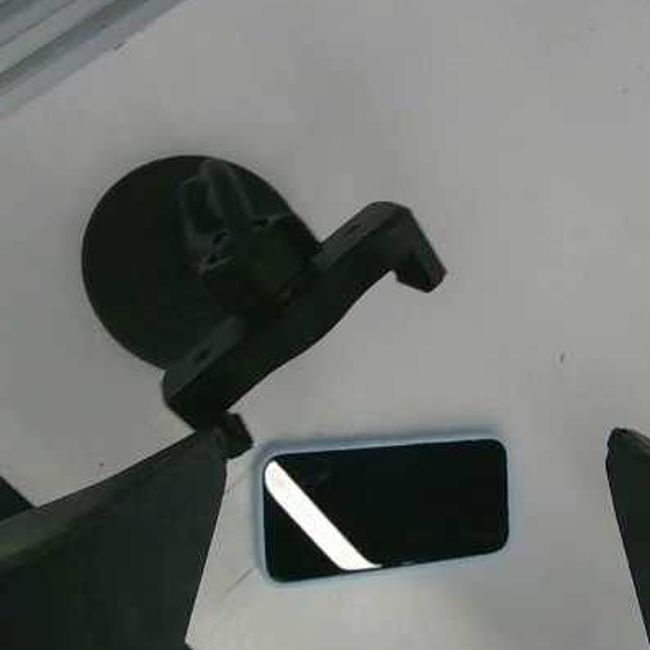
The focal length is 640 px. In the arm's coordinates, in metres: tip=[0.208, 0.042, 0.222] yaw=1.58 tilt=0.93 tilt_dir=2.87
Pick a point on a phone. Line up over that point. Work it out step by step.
Phone: at (388, 505)
Spot straight below the gripper: (282, 398)
Error right in the image ≈ 0.058 m
Error up in the image ≈ -0.062 m
Image right, in the arm's axes = (cos(yaw), sin(yaw)) = (cos(1.58), sin(1.58)) = (-0.009, 1.000)
Image up, in the arm's axes = (-sin(yaw), cos(yaw)) = (-1.000, -0.009)
Move = error right · image right + error up · image up = 0.058 · (-0.009, 1.000) + (-0.062) · (-1.000, -0.009) = (0.061, 0.059) m
Target = tip + move = (0.208, 0.042) + (0.061, 0.059) = (0.269, 0.101) m
Distance to move = √(0.061² + 0.059²) = 0.085 m
Already lined up (within 0.02 m)? 0.085 ≥ 0.02, so no
